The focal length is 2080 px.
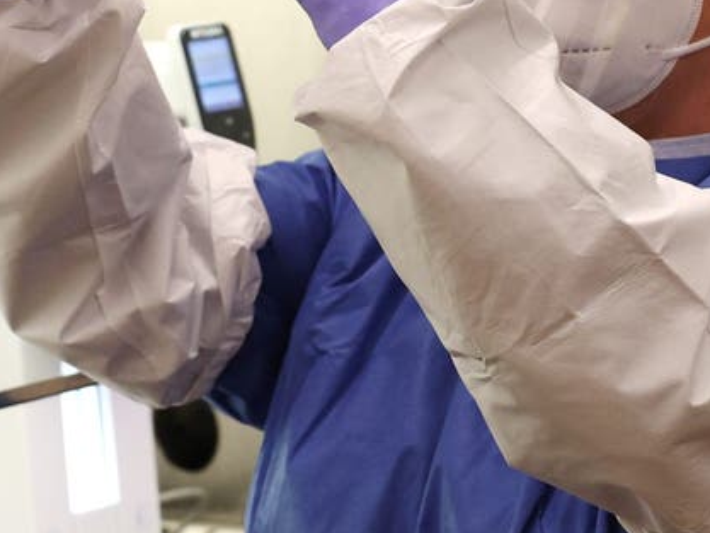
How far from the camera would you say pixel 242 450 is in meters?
2.47

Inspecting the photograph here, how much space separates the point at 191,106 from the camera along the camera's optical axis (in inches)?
78.4

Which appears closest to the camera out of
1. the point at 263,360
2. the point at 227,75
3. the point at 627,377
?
the point at 627,377

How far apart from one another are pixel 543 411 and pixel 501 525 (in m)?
0.25

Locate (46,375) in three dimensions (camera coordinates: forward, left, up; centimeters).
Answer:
(178, 26, -9)

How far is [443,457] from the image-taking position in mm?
1214

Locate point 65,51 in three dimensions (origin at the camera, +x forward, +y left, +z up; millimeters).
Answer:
(1276, 174, 130)

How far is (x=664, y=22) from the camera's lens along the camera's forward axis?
1199mm

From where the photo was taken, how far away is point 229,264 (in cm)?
136

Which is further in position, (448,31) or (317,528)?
(317,528)

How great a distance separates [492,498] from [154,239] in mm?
308

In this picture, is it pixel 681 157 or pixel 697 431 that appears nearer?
pixel 697 431

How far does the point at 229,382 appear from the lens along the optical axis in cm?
144

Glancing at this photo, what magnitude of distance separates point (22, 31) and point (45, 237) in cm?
13

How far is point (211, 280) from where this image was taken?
135cm

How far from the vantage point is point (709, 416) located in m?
0.91

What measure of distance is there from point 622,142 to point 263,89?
1.20 m

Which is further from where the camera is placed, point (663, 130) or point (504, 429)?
point (663, 130)

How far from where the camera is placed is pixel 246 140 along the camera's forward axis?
2.03m

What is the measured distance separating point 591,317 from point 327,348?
449 mm

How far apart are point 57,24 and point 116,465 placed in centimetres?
80

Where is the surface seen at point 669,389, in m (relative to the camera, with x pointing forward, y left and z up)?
(0.91, -0.14, -0.05)

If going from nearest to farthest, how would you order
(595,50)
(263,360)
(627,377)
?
1. (627,377)
2. (595,50)
3. (263,360)
